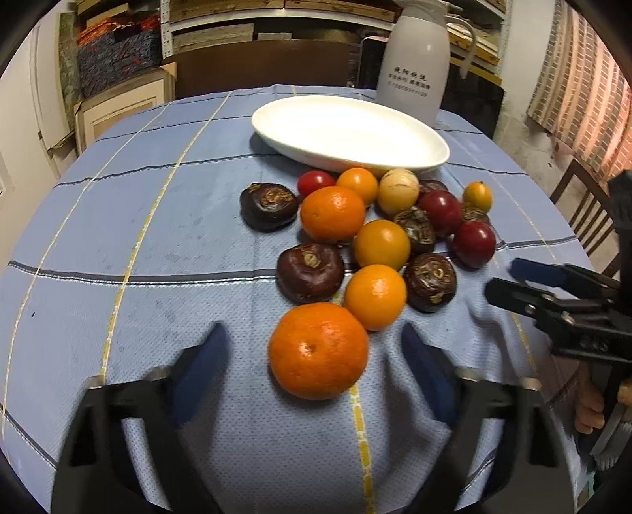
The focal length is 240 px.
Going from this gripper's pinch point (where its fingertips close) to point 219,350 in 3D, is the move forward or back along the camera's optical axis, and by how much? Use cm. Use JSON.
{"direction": "back", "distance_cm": 3.8}

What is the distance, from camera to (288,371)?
0.303 ft

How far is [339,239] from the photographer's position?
0.159 metres

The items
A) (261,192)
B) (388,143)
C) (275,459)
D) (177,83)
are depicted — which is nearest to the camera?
(275,459)

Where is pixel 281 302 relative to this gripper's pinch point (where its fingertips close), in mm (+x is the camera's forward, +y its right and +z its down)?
(19, -19, -9)

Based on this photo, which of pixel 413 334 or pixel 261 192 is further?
pixel 261 192

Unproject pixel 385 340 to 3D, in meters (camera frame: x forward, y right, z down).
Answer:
(0.137, 0.044, 0.048)

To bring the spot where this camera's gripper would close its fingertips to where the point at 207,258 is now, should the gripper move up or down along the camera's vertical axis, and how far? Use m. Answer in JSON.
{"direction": "up", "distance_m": 0.036}

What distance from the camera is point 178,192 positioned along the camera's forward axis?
8.38 inches

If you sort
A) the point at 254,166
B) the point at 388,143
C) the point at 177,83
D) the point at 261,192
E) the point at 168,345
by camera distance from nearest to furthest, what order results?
the point at 168,345
the point at 261,192
the point at 254,166
the point at 388,143
the point at 177,83

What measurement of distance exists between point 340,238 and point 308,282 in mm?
40

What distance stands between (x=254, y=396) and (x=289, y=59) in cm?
124.3

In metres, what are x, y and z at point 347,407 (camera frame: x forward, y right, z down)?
(0.110, 0.018, 0.077)

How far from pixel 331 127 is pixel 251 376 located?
335 mm

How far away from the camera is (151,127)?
1.137 ft

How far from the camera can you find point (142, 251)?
0.541ft

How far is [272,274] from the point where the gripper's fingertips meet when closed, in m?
0.048

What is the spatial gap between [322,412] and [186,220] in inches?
7.07

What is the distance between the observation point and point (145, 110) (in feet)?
1.421

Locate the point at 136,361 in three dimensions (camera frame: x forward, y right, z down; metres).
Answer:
(0.112, -0.108, 0.062)

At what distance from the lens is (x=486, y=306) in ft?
0.503

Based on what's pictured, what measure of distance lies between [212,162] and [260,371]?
0.235 m

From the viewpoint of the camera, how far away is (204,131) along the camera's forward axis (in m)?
0.314

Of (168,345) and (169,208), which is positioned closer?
(168,345)

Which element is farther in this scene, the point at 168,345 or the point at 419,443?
the point at 168,345

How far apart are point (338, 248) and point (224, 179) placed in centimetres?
14.1

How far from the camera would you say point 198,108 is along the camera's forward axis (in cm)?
40.3
